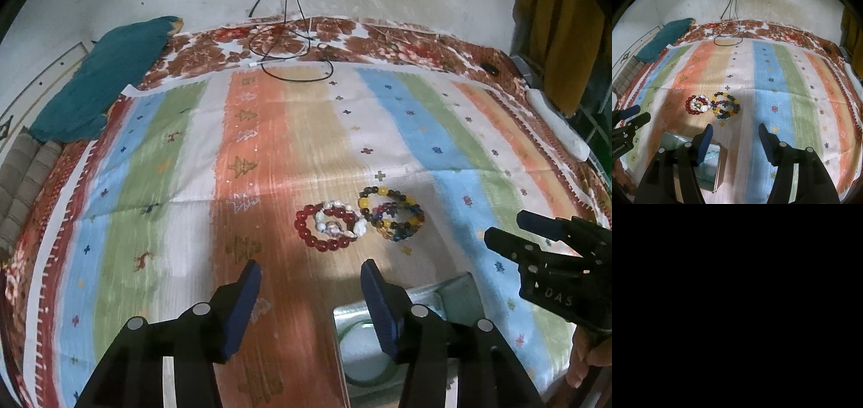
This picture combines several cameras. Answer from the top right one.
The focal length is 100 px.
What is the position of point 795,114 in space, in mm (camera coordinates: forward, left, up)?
(242, -168, -34)

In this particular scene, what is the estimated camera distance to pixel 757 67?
1.141 ft

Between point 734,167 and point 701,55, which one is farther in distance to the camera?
point 701,55

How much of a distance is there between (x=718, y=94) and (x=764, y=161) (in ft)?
0.727

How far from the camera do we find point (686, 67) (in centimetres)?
37.2

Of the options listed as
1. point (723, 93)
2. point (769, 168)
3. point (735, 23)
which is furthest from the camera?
point (735, 23)

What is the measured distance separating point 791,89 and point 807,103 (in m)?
0.075

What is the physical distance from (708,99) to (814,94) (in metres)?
0.385

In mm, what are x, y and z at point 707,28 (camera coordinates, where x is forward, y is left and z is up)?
(618, 250, 640)

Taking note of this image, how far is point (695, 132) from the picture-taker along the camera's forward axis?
22.7 centimetres

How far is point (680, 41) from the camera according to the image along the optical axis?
0.572 meters

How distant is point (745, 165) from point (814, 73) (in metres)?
0.488

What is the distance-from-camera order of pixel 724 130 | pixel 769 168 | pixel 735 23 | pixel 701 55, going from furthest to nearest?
pixel 735 23, pixel 701 55, pixel 724 130, pixel 769 168

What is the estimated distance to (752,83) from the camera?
0.302 m

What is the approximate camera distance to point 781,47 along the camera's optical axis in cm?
46.0

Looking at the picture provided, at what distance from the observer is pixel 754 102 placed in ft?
0.860

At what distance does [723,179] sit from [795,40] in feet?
2.822

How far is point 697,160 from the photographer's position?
0.062 m

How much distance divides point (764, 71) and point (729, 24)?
641mm

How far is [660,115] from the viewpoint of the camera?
0.245m

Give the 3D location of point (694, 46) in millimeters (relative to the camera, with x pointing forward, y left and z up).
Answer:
(479, 261, 343)

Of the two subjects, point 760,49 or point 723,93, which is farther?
point 760,49

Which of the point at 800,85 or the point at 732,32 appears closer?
the point at 800,85
